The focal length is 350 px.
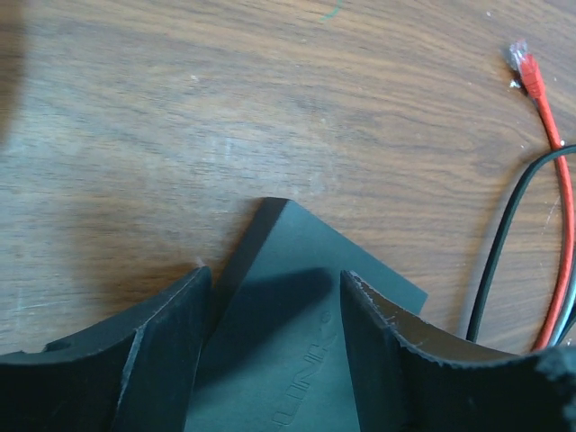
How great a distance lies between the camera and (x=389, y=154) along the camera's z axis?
0.651 ft

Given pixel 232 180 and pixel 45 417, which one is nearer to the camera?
pixel 45 417

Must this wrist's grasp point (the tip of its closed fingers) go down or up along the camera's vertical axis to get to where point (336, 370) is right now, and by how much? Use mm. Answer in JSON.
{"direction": "down", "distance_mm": 47}

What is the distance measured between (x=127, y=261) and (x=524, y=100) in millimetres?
278

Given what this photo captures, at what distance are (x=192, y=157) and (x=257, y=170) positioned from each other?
3.0cm

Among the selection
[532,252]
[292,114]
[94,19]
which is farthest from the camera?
[532,252]

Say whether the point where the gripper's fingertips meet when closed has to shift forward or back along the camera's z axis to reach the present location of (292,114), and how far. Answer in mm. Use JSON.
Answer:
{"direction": "forward", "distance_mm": 21}

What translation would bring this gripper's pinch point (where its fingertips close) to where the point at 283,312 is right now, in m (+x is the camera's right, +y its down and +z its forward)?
(0.004, 0.015, 0.001)

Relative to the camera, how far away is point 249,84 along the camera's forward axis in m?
0.158

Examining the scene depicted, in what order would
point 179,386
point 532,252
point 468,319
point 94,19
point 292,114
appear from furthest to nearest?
point 532,252, point 468,319, point 292,114, point 94,19, point 179,386

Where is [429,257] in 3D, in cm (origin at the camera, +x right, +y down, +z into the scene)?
(8.6, 2.5, 22.0)

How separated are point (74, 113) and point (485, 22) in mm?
244

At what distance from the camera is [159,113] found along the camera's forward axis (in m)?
0.142

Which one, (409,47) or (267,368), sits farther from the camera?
(409,47)

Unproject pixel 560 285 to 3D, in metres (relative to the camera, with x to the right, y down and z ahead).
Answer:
(0.223, 0.056, 0.291)

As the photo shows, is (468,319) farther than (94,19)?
Yes

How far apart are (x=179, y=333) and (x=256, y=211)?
2.88 inches

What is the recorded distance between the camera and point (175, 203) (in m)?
0.148

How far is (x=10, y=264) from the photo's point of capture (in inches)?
4.89

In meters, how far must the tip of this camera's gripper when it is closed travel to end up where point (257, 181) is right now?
0.046

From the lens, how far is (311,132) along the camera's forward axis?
0.175 m

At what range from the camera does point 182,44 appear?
14.4 cm

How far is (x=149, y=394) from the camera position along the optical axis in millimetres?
83

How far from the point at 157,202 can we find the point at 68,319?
5.6 centimetres

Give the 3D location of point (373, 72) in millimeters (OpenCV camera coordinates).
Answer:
(43, -79, 188)

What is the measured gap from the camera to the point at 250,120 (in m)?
0.160

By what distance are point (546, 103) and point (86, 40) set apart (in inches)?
11.52
